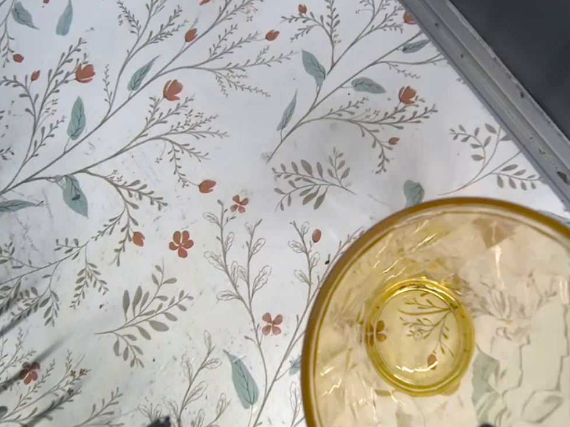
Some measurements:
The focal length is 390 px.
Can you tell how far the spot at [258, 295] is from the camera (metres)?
0.246 m
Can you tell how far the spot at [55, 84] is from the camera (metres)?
0.316 m
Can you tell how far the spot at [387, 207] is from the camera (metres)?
0.238 m
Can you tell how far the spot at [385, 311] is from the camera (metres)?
0.225 m
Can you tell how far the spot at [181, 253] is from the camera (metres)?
0.264 m
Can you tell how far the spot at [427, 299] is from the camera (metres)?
0.220 m
